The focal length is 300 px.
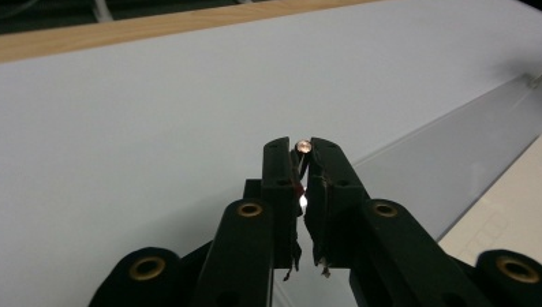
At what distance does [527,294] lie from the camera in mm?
50

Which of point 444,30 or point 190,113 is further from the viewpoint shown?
point 444,30

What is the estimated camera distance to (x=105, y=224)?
14.5 cm

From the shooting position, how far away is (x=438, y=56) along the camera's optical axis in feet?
0.99

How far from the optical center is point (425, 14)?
373 mm

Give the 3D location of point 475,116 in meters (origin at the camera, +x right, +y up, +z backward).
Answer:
(0.170, 0.031, -0.244)

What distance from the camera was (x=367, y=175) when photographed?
187 millimetres

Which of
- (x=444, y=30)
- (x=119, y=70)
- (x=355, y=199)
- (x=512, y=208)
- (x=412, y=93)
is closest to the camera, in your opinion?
(x=355, y=199)

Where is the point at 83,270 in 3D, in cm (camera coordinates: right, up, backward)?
(-8.3, -5.2, -13.0)

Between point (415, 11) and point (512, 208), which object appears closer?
point (512, 208)

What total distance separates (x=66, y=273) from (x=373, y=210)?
5.24 inches

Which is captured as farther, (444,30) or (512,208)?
(444,30)

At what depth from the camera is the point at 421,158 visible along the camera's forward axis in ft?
0.67

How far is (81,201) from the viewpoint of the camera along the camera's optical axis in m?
0.15

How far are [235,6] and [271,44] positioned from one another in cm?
11.3

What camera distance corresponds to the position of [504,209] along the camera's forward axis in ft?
0.60

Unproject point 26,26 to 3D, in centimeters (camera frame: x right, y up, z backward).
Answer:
(-110.3, 57.3, -133.3)

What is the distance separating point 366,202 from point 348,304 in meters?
0.08

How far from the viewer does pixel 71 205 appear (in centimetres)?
14.9

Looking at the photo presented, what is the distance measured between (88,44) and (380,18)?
1.004ft

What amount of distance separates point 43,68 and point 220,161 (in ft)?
0.50

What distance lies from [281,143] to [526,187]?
193 millimetres

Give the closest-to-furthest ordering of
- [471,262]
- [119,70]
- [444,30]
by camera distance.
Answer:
[471,262] < [119,70] < [444,30]
